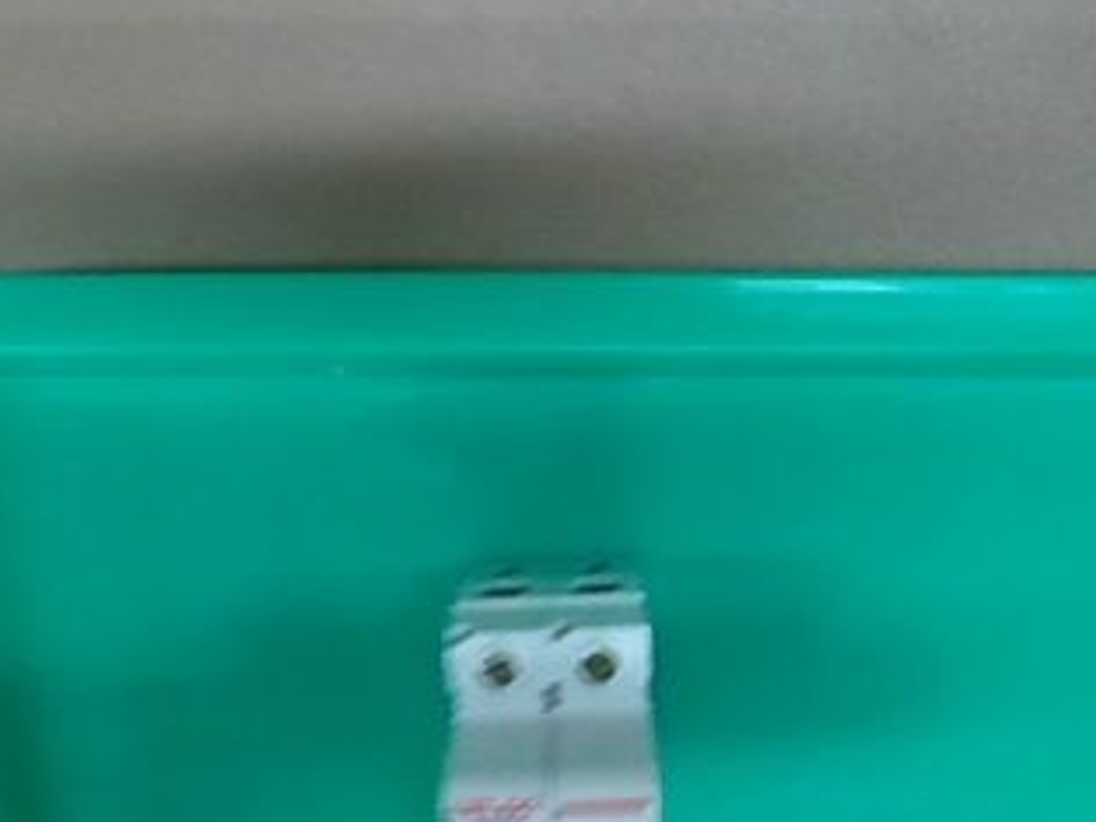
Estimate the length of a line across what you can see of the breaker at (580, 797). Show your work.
True span ≈ 3.7 cm
Edges: (441, 803), (658, 795)
Span in the image = √((658 - 441)² + (803 - 795)²) = 217 px
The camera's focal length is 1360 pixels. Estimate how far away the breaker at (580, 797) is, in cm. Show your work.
Depth = focal length · true span / span in the image = 1360 · 3.7 / 217 = 23.2 cm
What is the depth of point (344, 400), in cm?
26.8
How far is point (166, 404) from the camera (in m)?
0.268
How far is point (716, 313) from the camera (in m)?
0.244
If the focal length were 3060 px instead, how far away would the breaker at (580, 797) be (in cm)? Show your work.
Depth = focal length · true span / span in the image = 3060 · 3.7 / 217 = 52.2 cm
